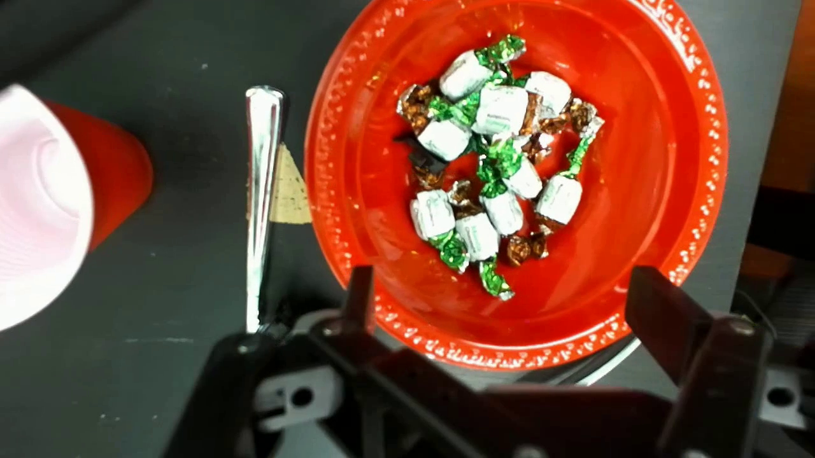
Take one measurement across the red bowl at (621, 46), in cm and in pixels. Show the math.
Real size ≈ 17.3 cm
Opposite edges: (307, 185), (723, 185)
Size in the image = 723 - 307 = 416 px
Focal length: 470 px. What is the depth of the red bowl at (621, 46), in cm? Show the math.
Distance = focal length * real size / size in the image = 470 * 17.3 / 416 = 19.5 cm
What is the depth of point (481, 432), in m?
0.074
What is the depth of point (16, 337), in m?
0.230
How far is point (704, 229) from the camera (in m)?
0.201
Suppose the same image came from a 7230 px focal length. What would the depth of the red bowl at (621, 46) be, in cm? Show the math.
Distance = focal length * real size / size in the image = 7230 * 17.3 / 416 = 300.7 cm
